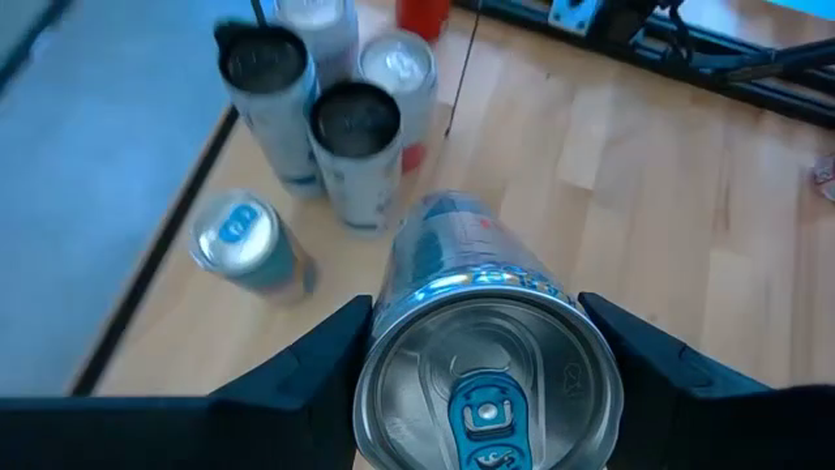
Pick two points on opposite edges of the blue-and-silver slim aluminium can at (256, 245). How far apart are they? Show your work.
True size ≈ 4.9 cm
Edge pixels: (238, 285), (274, 209)
Apparent size = √((274 - 238)² + (285 - 209)²) = 84 px
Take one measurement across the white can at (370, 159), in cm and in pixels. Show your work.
True size ≈ 5.1 cm
Edge pixels: (317, 159), (401, 159)
Apparent size = 401 - 317 = 84 px
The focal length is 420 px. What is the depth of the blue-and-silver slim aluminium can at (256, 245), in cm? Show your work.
Distance = focal length × true size / apparent size = 420 × 4.9 / 84 = 24.5 cm
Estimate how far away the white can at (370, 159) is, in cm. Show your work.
Distance = focal length × true size / apparent size = 420 × 5.1 / 84 = 25.5 cm
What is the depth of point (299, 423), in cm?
5.2
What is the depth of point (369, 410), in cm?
7.9
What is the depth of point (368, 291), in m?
0.37
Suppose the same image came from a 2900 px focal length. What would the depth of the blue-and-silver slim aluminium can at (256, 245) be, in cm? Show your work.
Distance = focal length × true size / apparent size = 2900 × 4.9 / 84 = 169.2 cm
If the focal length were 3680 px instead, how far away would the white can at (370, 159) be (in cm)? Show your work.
Distance = focal length × true size / apparent size = 3680 × 5.1 / 84 = 223.4 cm
